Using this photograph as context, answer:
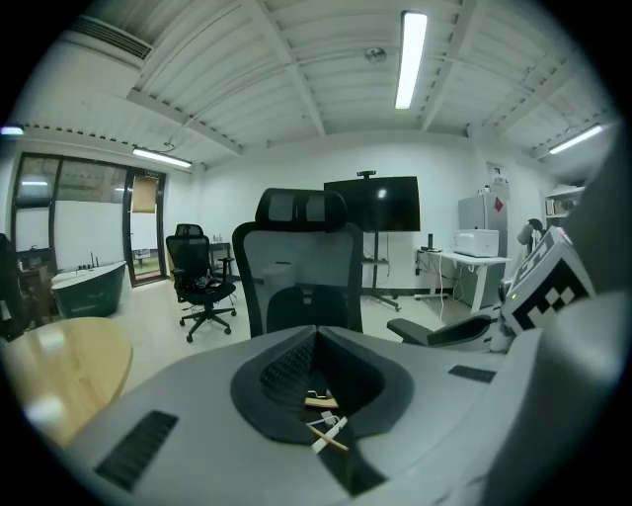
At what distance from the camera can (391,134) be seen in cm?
235.4

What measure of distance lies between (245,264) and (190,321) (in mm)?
2144

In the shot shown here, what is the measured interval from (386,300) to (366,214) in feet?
4.71

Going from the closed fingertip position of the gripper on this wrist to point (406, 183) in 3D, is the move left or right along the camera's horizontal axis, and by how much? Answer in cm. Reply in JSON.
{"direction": "right", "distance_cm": 133.6}

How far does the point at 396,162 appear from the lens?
7.870 ft

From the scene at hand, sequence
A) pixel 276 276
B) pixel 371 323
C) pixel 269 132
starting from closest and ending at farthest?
1. pixel 276 276
2. pixel 371 323
3. pixel 269 132

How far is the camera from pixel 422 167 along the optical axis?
226.6 centimetres

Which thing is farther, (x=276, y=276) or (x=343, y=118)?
(x=343, y=118)

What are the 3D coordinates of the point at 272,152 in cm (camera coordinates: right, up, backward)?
(-101.5, 224.7, -307.2)

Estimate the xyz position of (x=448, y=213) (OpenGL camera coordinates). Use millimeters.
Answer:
(2469, 648, -2198)

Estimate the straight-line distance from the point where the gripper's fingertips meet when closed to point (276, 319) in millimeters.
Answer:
596

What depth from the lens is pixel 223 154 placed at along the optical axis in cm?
335.7

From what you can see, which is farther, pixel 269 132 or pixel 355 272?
pixel 269 132

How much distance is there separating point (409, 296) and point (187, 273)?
3575 mm

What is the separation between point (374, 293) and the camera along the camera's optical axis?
2553 mm

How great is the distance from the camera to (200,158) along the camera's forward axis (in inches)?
130.16

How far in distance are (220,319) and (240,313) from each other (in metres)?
0.50

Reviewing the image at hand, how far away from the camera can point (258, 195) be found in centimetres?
325.1

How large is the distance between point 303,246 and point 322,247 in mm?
81

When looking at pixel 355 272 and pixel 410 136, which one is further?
pixel 410 136

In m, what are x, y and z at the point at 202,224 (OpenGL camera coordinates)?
(-3.411, 0.728, -3.884)

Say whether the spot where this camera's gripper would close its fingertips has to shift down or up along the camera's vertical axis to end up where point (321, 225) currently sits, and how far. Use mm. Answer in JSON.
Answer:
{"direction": "up", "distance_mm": 155}

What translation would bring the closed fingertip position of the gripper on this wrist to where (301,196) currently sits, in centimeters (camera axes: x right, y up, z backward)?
(-6.8, 28.1, -51.3)

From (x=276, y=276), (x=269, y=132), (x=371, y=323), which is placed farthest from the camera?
(x=269, y=132)

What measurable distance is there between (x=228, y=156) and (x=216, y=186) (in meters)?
0.90

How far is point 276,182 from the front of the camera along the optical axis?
3102 mm

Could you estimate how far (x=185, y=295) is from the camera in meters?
1.35
